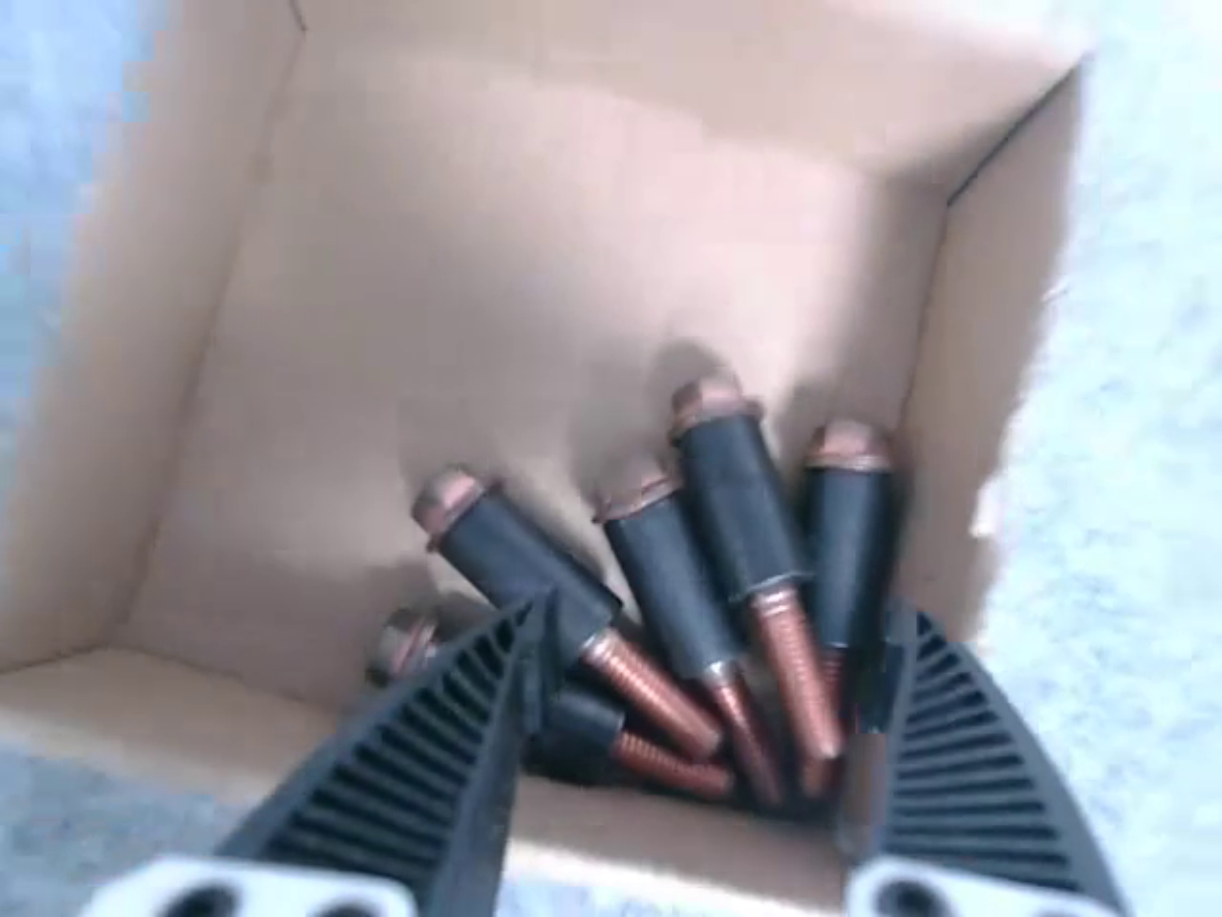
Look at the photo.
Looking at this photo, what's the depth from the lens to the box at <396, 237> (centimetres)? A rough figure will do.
19

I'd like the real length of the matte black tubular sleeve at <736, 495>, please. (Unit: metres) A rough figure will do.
0.03

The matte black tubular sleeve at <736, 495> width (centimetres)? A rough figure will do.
2

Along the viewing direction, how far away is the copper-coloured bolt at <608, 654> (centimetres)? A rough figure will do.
17

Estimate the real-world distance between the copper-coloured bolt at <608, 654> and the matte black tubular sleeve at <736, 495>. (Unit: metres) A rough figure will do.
0.04

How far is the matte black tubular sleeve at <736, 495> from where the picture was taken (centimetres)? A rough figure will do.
17

